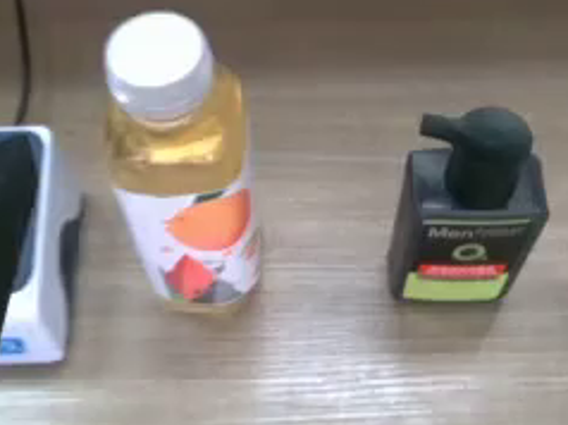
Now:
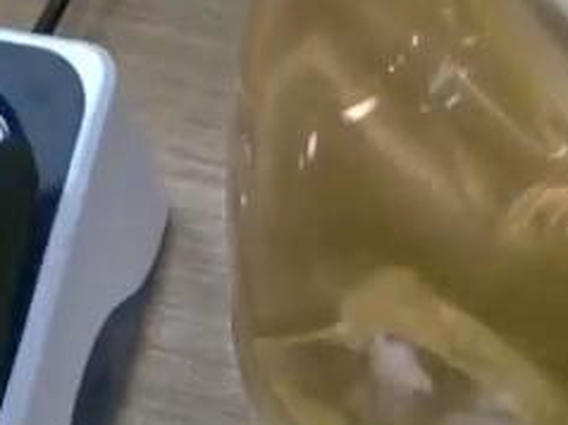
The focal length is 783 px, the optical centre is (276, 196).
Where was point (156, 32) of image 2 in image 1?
[63, 126]
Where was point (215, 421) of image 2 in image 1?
[117, 267]
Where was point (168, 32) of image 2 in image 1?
[68, 125]
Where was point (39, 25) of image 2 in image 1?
[10, 133]
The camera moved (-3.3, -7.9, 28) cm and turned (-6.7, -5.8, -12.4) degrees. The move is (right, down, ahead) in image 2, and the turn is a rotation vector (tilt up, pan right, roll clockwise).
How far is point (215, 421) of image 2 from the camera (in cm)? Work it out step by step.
Match in image 1: (117, 267)
Lens distortion: small
Without the rotation = (117, 267) rotated by (6.7, 5.8, 12.4) degrees = (196, 149)
Shift in y = 149 - 421 = -272 px
Pixels from centre = 149 - 196 = -47 px
Depth = (focal length * move down - pixels from centre * move ahead) / shift = (783 * (-7.9) - (-47) * 28) / (-272) = (-6185.7 - (-1316)) / (-272) = -4869.7 / (-272) = 17.9 cm
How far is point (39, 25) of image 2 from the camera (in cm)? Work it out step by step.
Match in image 1: (10, 133)
Lens distortion: small
Without the rotation = (10, 133) rotated by (6.7, 5.8, 12.4) degrees = (120, -4)
Shift in x = 120 - 39 = 81 px
Pixels from centre = 120 - 276 = -156 px
Depth = (focal length * move right - pixels from centre * move ahead) / shift = (783 * (-3.3) - (-156) * 28) / 81 = (-2583.9 - (-4368)) / 81 = 1784.1 / 81 = 22.0 cm
